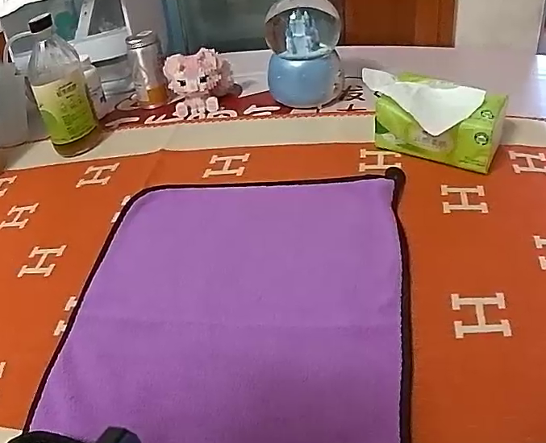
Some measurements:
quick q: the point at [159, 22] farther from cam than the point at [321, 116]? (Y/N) Y
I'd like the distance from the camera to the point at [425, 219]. around 46.4cm
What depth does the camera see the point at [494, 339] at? around 35.0cm
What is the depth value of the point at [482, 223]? around 45.1cm
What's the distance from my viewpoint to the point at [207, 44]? around 93.9cm
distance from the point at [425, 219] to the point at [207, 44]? around 65.5cm
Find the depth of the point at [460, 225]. around 45.3cm
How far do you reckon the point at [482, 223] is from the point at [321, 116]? around 27.6cm
